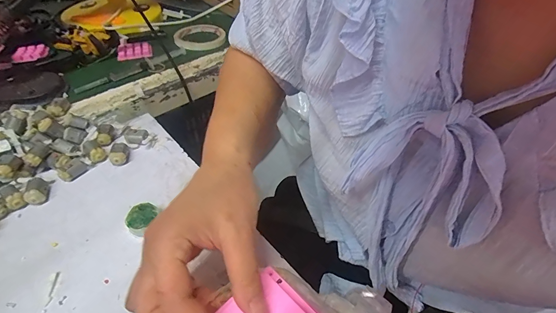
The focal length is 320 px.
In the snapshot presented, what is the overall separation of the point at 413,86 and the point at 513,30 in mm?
56

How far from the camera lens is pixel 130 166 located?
407 mm

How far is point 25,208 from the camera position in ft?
1.17

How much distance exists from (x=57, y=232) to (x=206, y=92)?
31.5 centimetres

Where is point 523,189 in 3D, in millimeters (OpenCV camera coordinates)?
(145, 20, 186)

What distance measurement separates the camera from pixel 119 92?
1.622 ft

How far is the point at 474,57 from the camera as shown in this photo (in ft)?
0.59

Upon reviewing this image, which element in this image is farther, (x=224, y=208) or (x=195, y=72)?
(x=195, y=72)

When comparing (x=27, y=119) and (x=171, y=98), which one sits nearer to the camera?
(x=27, y=119)

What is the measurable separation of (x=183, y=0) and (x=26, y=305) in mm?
718

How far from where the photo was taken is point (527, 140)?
0.573ft

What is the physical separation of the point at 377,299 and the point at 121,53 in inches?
22.84

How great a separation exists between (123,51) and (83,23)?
0.402 ft

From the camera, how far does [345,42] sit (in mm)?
207

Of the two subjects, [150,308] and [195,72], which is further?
[195,72]

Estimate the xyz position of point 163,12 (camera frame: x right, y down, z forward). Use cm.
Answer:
(-25.2, -31.9, 71.9)

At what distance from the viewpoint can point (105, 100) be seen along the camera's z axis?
47.9cm

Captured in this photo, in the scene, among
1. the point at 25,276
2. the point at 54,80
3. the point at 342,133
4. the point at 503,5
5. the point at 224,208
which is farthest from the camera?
the point at 54,80

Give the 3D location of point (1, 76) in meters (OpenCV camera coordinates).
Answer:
(-0.443, -0.128, 0.527)

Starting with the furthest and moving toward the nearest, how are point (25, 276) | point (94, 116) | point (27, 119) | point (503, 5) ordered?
point (94, 116)
point (27, 119)
point (25, 276)
point (503, 5)

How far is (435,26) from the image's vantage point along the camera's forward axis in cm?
18.0

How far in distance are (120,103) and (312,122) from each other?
1.066 ft

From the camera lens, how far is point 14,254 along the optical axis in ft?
1.06
